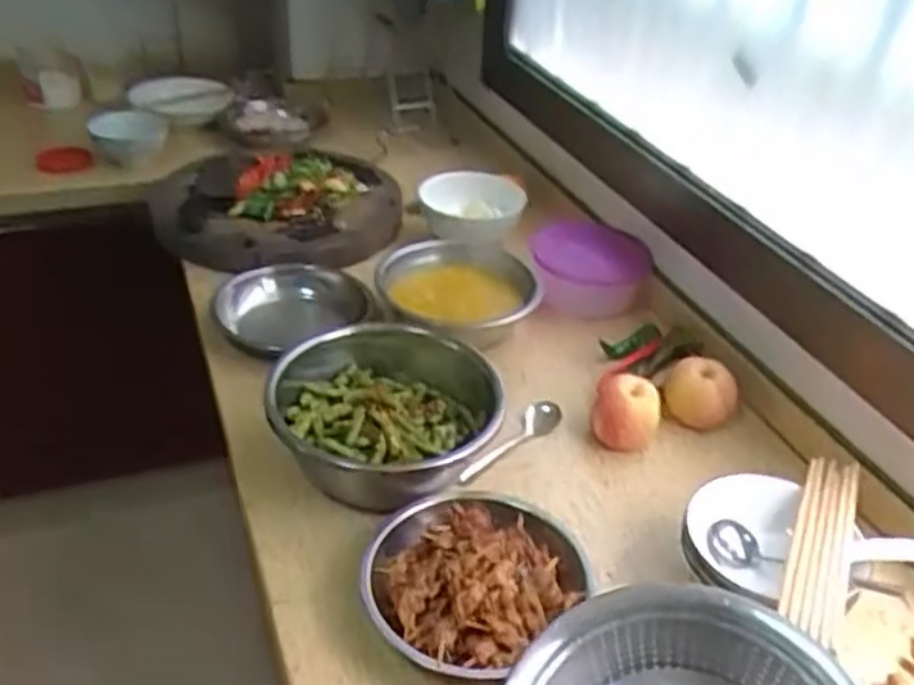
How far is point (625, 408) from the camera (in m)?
0.910
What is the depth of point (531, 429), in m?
0.922
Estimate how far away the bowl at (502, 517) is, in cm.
76.0
